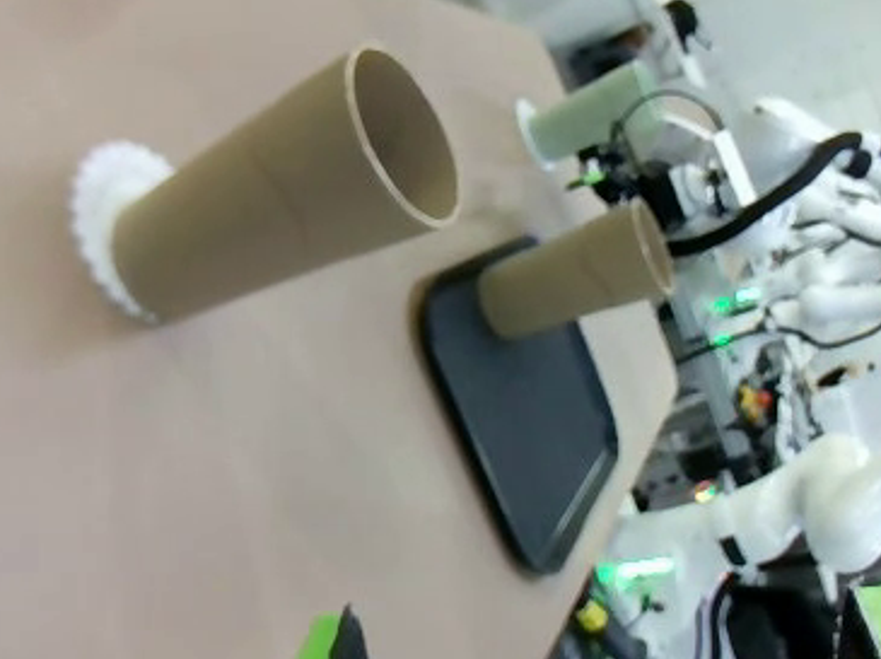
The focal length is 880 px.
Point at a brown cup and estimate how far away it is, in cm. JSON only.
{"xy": [339, 170], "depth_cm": 33.7}
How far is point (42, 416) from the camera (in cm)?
33.0
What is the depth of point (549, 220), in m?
1.042
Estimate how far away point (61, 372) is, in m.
0.347
